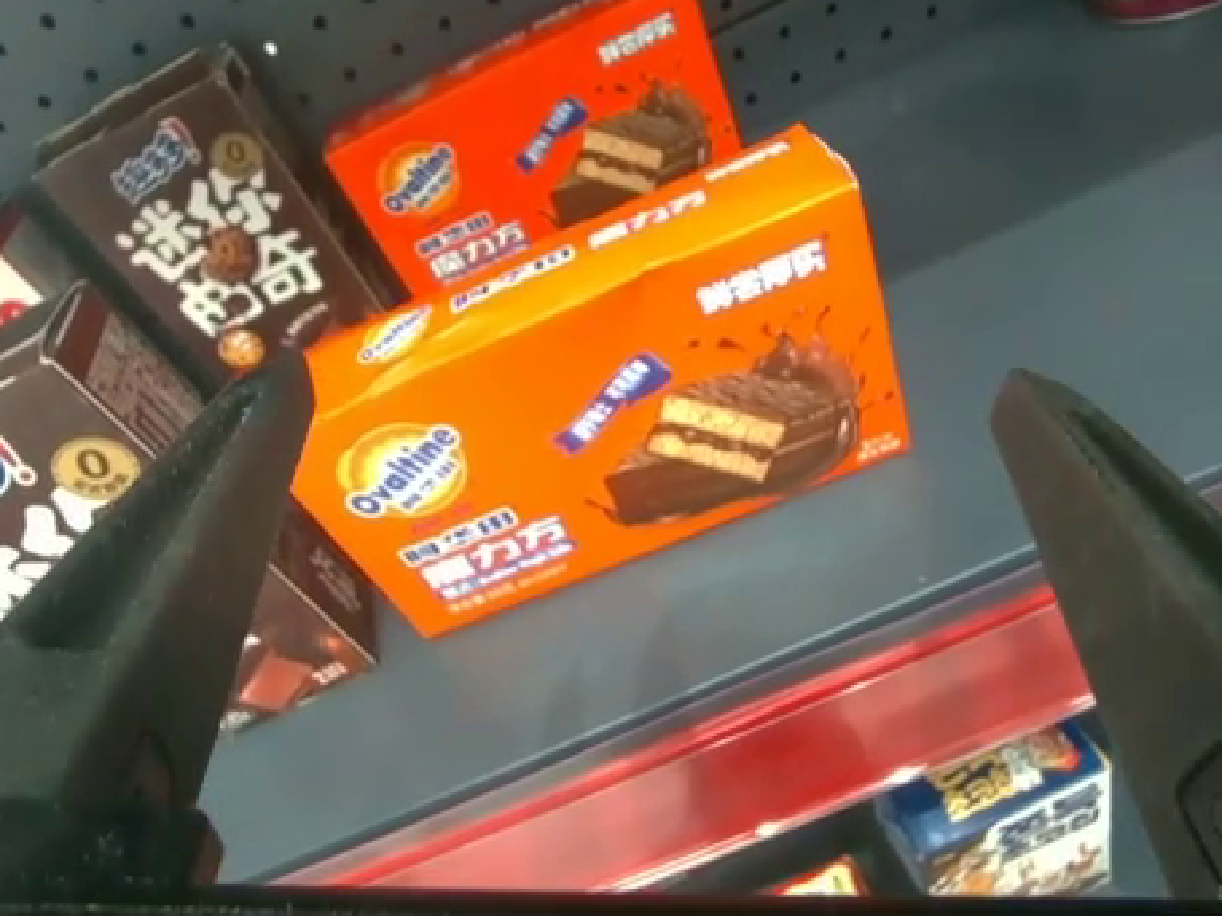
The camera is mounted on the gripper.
- the orange box at (632, 388) tip-to-tip length: 17.1 cm
